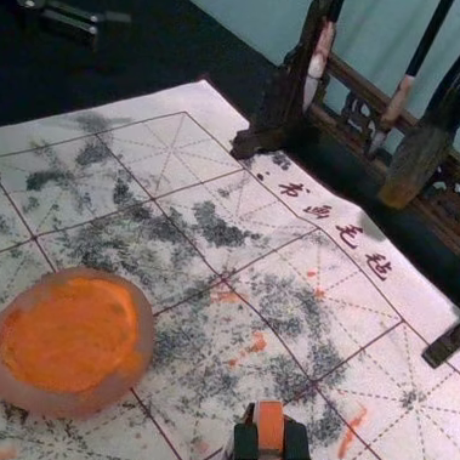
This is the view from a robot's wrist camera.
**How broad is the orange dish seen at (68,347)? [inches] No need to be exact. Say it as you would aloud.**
four inches

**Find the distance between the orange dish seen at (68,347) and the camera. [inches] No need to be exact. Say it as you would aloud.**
eleven inches

